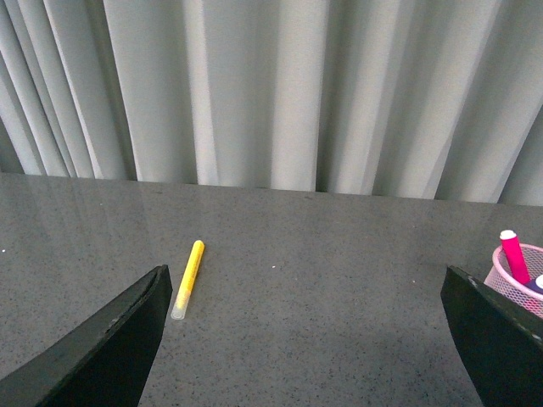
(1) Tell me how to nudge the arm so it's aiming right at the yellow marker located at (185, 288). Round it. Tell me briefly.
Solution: Shift it 0.11 meters left and 0.23 meters down.
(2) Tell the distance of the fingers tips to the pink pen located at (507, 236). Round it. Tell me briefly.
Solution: 0.35 meters.
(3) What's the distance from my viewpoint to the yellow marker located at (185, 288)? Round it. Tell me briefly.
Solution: It's 0.42 meters away.
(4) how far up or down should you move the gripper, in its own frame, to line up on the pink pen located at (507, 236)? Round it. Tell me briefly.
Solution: Go 0.13 meters down.
